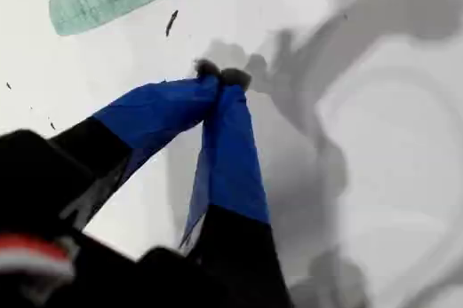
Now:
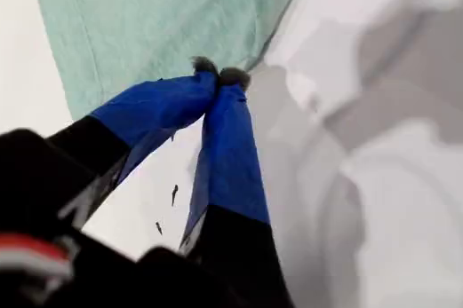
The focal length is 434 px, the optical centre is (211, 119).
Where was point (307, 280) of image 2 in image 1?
[305, 189]
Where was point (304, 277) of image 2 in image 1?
[303, 187]
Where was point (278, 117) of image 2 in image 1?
[292, 4]
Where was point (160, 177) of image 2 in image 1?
[141, 67]
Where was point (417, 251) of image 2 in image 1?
[438, 171]
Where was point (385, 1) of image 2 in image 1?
out of view
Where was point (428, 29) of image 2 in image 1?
out of view
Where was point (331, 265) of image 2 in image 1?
[335, 178]
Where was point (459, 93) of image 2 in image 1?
out of view
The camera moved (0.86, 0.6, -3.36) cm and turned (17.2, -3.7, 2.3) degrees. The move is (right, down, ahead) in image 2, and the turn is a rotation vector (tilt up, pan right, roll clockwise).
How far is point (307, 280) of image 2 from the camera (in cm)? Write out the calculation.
In image 1: (305, 189)
Lens distortion: small
With the camera's turn undone = (305, 189) rotated by (-17.2, 3.7, -2.3) degrees = (352, 332)
Disparity in y = 332 − 280 = 52 px
Pixels from centre = 332 − 119 = 213 px
Depth = (focal length × move down − pixels from centre × move ahead) ÷ disparity = (434 × 0.6 − 213 × (-3.36)) ÷ 52 = (260.4 − (-715.68)) ÷ 52 = 976.08 ÷ 52 = 18.8 cm
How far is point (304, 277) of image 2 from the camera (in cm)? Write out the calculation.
In image 1: (303, 187)
Lens distortion: small
With the camera's turn undone = (303, 187) rotated by (-17.2, 3.7, -2.3) degrees = (350, 329)
Disparity in y = 329 − 277 = 52 px
Pixels from centre = 329 − 119 = 210 px
Depth = (focal length × move down − pixels from centre × move ahead) ÷ disparity = (434 × 0.6 − 210 × (-3.36)) ÷ 52 = (260.4 − (-705.6)) ÷ 52 = 966 ÷ 52 = 18.6 cm
